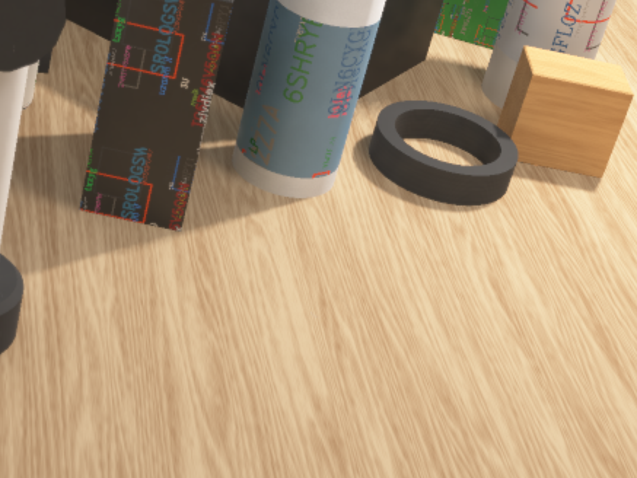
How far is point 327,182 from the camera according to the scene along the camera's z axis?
1.001 meters

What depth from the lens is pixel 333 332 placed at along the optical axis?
34.47 inches

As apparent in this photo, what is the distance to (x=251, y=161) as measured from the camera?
0.988 m

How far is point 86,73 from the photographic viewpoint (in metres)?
1.068

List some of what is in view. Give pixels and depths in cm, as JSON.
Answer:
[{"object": "block", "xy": [564, 111], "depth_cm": 108.8}, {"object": "bottle", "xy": [315, 45], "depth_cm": 93.5}]

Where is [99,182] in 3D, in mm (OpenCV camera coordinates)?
(-129, -33, 909)

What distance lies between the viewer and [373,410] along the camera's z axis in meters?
0.824

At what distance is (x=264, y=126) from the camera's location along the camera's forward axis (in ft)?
3.189

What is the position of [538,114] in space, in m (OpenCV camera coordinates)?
(0.155, -0.088, 1.089)

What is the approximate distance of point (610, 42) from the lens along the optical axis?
134.5 cm

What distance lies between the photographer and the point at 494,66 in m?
1.179
